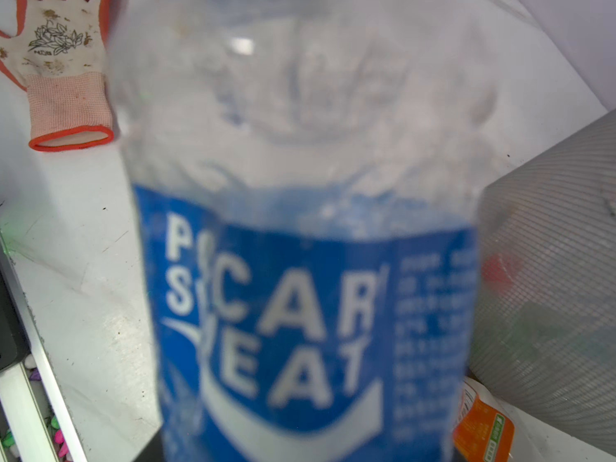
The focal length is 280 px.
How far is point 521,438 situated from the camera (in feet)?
0.820

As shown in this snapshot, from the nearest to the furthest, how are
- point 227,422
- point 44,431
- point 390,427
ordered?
point 227,422, point 390,427, point 44,431

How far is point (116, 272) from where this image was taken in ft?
0.801

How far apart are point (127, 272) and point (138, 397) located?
99 millimetres

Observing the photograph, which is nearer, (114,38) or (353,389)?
(353,389)

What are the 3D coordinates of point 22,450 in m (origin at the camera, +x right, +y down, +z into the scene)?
(-0.222, 0.160, 0.209)

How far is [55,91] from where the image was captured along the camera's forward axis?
0.257 metres

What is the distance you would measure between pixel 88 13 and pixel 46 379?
330 mm

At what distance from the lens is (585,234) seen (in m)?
0.162

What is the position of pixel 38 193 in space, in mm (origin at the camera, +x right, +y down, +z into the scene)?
(-251, -33, 246)

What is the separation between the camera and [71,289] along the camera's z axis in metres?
0.234

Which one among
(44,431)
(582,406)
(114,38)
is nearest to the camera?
(582,406)

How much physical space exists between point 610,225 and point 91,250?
0.366 m

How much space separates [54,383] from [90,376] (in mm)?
28

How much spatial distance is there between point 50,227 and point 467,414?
40.0 cm

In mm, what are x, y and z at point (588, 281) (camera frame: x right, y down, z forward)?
(150, 25, 158)

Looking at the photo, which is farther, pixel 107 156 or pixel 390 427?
pixel 107 156

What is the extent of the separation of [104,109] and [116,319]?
19.0 centimetres

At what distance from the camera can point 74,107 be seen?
25.9 cm

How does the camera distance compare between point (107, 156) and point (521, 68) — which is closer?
point (107, 156)

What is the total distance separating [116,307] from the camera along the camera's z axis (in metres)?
0.238

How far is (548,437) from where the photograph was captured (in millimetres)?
290

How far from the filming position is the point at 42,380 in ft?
0.722
